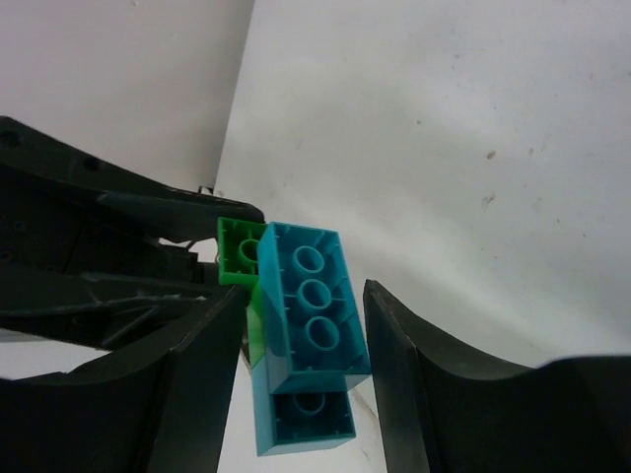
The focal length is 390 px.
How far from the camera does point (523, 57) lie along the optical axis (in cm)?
21.8

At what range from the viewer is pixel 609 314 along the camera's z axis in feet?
0.568

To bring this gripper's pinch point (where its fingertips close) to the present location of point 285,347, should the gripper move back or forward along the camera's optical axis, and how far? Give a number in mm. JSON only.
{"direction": "back", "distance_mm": 23}

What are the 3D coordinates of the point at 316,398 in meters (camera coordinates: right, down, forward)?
(0.000, 0.056, 0.137)

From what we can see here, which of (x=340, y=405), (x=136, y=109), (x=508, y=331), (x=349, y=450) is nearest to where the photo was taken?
(x=340, y=405)

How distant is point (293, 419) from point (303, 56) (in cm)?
41.9

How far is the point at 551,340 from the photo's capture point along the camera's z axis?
0.193 metres

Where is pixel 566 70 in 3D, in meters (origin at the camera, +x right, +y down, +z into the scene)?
(0.128, -0.087, 0.197)

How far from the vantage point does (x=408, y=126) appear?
293mm

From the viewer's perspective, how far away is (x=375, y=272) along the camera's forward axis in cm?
31.2

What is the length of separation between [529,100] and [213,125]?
2.052 ft

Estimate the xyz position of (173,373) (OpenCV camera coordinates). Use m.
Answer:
(-0.029, 0.027, 0.077)

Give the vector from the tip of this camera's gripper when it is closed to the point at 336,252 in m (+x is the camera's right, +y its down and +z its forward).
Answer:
(0.013, -0.014, 0.012)

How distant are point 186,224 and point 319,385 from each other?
107 mm

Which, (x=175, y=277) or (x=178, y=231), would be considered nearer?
(x=178, y=231)

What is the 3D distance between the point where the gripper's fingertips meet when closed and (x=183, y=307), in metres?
0.057

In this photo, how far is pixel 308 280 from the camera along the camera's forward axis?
0.472 feet

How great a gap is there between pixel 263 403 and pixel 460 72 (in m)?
0.235

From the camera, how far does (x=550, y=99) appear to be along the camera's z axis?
20.3cm

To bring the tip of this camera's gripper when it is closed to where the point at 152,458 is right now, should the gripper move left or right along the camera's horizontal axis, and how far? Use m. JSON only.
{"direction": "left", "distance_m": 0.025}

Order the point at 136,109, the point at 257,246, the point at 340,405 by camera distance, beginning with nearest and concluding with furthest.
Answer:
the point at 340,405 → the point at 257,246 → the point at 136,109

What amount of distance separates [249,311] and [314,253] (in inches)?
1.49

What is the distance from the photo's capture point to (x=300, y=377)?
123mm

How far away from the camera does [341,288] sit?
0.151 m

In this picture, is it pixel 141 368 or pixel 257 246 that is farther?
pixel 257 246

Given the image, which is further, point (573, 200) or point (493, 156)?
point (493, 156)

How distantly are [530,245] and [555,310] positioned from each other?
35 mm
